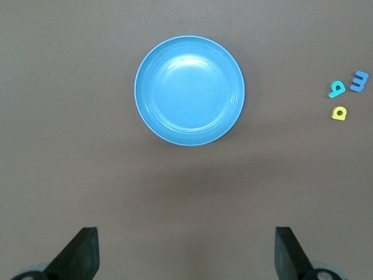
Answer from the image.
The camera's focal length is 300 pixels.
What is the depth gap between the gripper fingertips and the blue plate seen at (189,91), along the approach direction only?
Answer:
About 39.4 cm
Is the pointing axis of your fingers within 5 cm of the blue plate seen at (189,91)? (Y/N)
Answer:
N
